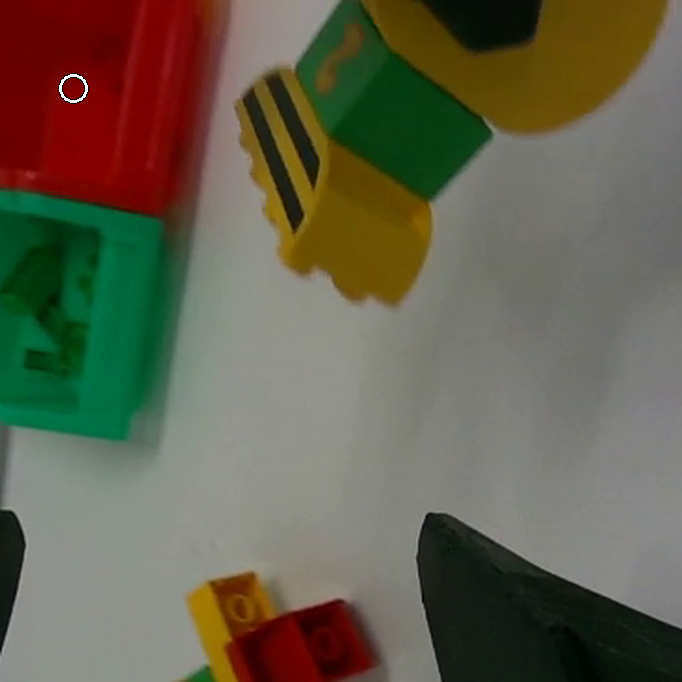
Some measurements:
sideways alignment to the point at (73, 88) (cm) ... left: 10.6
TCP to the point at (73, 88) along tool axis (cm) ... 39.8
